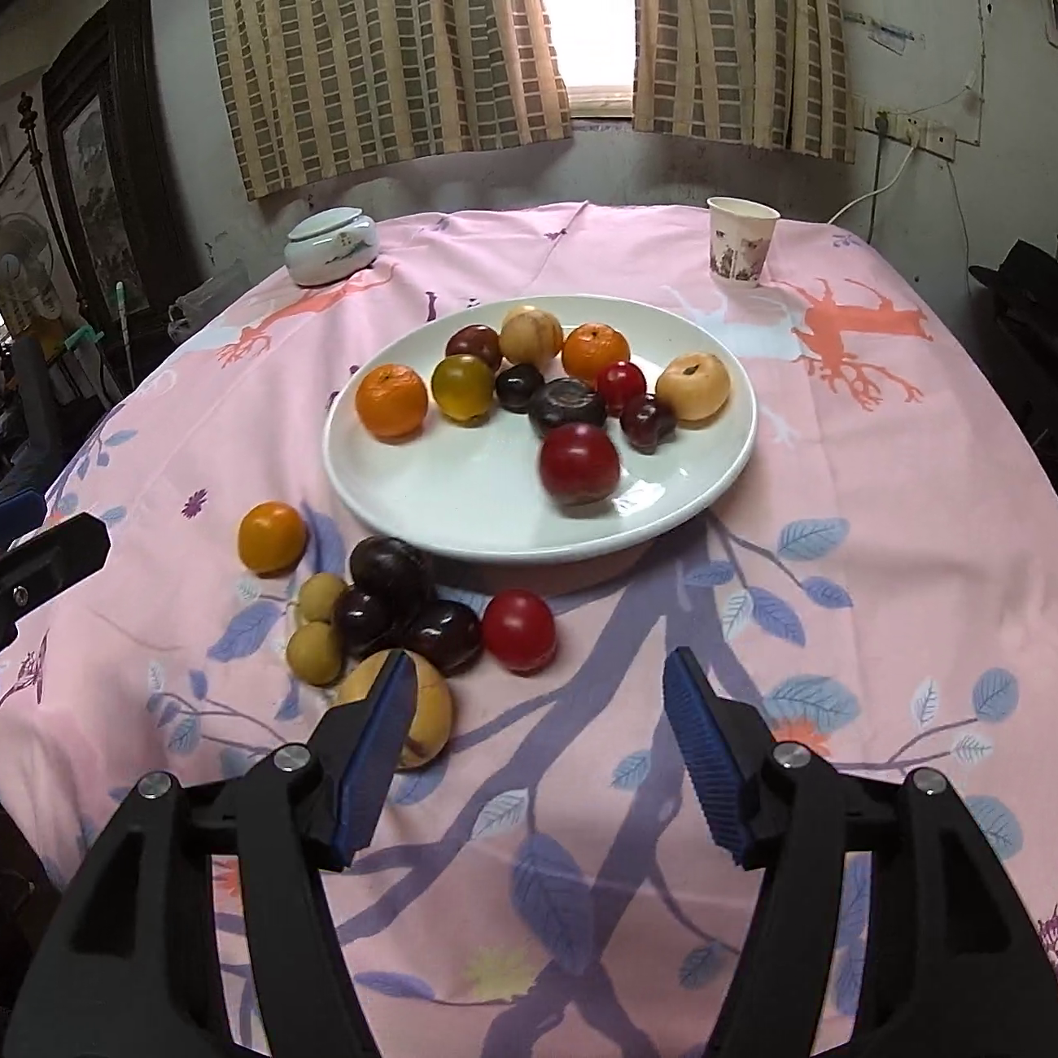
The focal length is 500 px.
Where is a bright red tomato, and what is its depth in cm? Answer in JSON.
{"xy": [519, 633], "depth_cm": 19.2}
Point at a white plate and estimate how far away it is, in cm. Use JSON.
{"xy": [456, 490], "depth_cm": 27.0}
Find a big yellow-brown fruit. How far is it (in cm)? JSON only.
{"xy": [434, 718], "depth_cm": 16.9}
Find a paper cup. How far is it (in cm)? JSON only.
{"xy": [741, 225], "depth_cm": 37.4}
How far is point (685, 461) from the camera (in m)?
0.266
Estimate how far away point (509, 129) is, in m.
0.818
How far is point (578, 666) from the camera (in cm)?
20.5
